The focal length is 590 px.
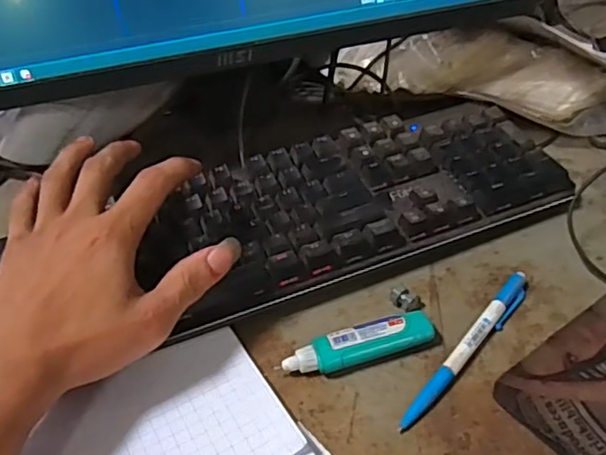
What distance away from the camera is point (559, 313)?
368mm

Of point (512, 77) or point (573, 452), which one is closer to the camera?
point (573, 452)

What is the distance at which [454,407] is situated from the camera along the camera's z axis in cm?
32.5

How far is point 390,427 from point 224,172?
0.22 metres

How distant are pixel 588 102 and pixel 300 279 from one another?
319mm

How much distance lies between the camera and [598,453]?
29.5 cm

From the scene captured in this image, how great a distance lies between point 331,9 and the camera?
0.45 metres

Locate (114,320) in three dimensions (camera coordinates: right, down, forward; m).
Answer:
(-0.096, 0.047, 0.303)

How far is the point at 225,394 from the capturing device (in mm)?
337

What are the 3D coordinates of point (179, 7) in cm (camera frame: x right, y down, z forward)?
(-8.8, -15.8, 42.6)

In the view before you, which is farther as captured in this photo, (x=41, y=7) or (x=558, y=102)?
(x=558, y=102)

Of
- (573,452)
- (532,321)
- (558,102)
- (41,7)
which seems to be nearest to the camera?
(573,452)

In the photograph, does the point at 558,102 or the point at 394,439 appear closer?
the point at 394,439

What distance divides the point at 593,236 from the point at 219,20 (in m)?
0.31

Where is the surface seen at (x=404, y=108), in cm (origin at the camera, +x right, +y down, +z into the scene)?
(9.3, -10.9, 54.4)

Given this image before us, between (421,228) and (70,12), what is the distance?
0.936ft

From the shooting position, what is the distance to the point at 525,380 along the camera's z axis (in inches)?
13.10

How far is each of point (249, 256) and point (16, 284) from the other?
0.460 feet

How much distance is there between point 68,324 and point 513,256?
289 mm

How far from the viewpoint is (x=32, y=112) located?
476 millimetres

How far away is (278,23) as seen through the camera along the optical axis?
44.4cm

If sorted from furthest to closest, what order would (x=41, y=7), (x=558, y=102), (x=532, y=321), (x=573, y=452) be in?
1. (x=558, y=102)
2. (x=41, y=7)
3. (x=532, y=321)
4. (x=573, y=452)

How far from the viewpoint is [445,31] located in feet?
1.84
